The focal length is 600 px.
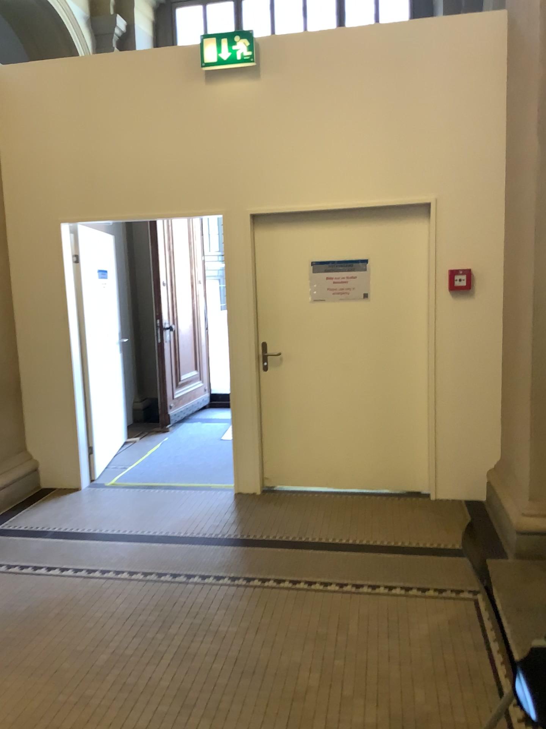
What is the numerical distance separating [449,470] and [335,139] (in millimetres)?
2347

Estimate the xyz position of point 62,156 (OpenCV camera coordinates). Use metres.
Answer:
(-1.50, -1.43, 4.33)

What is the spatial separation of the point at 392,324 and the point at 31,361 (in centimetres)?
271

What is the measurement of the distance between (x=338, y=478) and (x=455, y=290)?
1.56 metres

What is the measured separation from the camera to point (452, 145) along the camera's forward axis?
3.85 meters

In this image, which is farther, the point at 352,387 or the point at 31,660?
the point at 352,387

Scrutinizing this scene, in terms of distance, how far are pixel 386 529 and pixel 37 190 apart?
3.38 m

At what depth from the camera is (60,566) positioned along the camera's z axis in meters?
3.33

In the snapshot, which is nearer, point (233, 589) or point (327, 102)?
point (233, 589)

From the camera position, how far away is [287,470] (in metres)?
4.45

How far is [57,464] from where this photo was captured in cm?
463

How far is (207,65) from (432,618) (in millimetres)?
3569

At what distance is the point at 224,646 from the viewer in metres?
2.56

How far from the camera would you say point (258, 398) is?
4395 millimetres

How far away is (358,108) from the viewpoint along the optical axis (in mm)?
3922

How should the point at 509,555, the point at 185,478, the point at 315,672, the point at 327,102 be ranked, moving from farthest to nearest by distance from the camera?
the point at 185,478 → the point at 327,102 → the point at 509,555 → the point at 315,672

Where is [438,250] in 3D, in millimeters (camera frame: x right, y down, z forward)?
(1085, -691, 3943)

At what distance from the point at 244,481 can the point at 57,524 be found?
4.25 ft

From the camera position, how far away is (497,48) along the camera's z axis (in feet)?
12.3

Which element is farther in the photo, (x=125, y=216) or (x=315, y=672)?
(x=125, y=216)

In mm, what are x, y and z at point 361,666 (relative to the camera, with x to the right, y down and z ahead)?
(355, 1228, 2396)

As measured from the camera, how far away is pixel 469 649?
248 cm

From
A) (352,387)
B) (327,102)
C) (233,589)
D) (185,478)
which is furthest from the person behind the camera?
(185,478)
